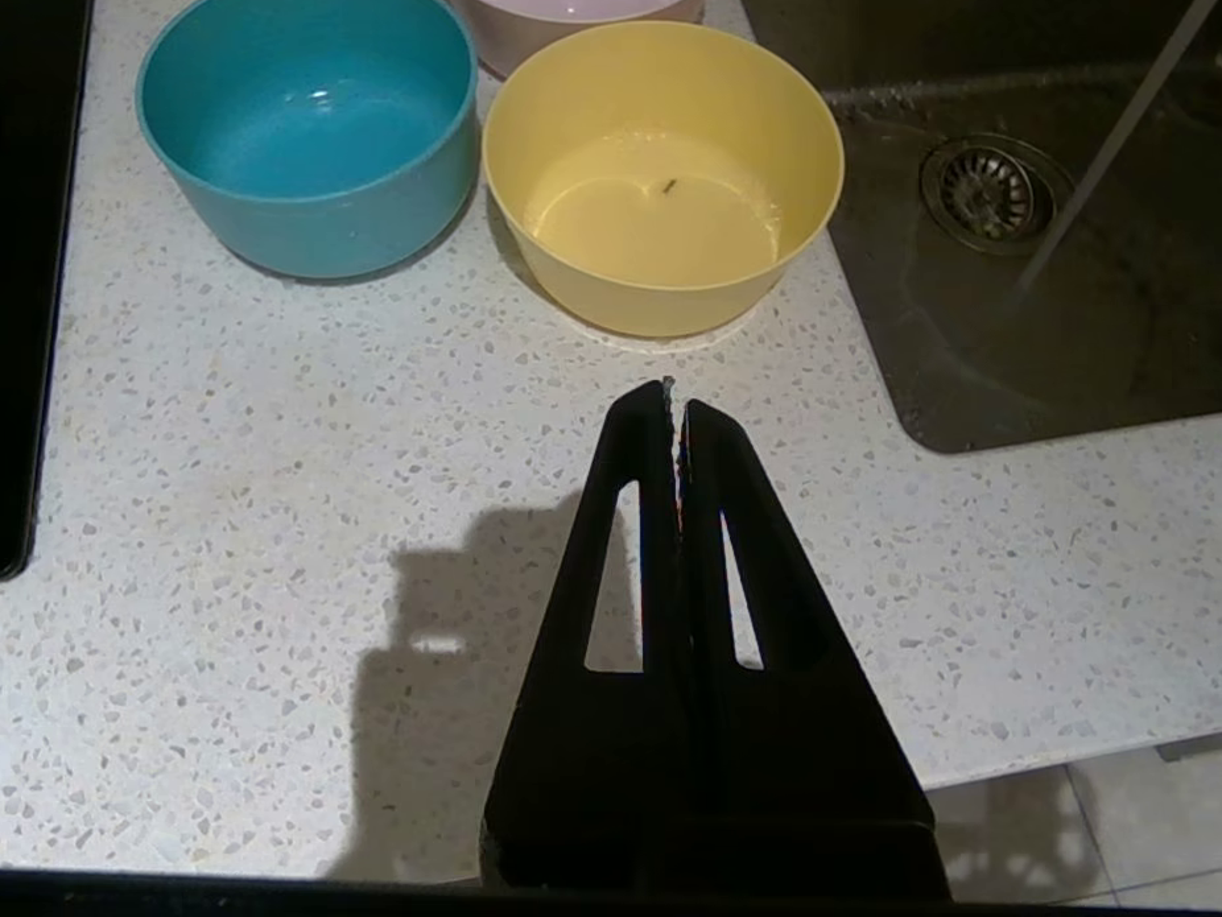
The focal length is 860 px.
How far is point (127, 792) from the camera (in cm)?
24.3
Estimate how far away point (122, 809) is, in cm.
24.1
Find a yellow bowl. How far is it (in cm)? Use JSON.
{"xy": [660, 140], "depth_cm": 34.4}
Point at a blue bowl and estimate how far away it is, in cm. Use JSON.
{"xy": [308, 74], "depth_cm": 33.9}
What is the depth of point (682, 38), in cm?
31.7
